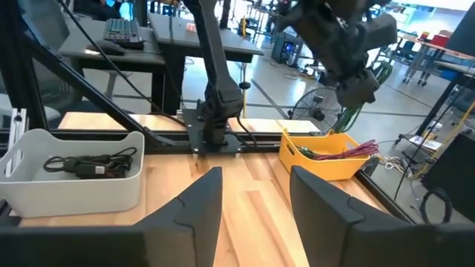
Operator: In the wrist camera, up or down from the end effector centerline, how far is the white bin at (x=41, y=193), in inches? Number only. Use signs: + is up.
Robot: -5.6
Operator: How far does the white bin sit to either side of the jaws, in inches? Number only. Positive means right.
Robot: -11.3
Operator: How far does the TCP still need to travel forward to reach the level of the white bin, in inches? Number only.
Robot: 7.5
